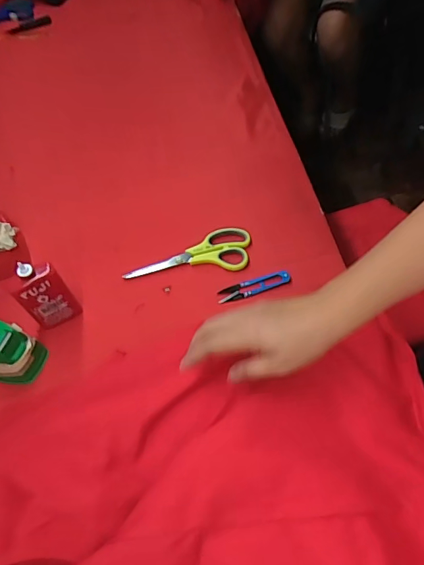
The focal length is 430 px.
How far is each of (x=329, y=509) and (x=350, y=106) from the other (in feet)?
4.845

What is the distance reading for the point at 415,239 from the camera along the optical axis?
1.301 feet

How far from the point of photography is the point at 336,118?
1571 millimetres

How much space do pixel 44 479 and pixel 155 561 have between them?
0.144 meters

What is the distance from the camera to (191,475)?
43.7 cm

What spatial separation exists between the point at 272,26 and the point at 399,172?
2.615ft

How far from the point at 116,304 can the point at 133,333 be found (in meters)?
0.058

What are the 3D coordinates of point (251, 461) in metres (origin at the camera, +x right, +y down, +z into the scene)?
(0.043, 0.194, 0.441)

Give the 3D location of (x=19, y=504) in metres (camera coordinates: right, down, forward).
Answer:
(-0.196, 0.229, 0.435)

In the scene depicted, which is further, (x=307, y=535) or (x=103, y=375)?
(x=103, y=375)

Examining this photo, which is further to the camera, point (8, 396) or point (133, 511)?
point (8, 396)

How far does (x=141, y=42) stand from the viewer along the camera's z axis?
93.9 cm

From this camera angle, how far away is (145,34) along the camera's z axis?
0.946m

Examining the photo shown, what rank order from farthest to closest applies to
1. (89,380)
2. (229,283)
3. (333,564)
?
(229,283)
(89,380)
(333,564)

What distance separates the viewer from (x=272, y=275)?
0.611m

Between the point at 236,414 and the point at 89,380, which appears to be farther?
the point at 89,380

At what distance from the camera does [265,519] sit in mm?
409

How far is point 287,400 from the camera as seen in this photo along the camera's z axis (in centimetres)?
47.9

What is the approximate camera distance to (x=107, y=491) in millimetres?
438

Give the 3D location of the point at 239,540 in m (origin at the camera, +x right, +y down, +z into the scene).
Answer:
(0.028, 0.259, 0.400)

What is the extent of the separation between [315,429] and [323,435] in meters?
0.011

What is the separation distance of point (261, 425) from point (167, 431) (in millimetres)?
106

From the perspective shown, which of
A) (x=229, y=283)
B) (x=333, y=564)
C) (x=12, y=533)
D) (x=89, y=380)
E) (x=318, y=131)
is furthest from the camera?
(x=318, y=131)
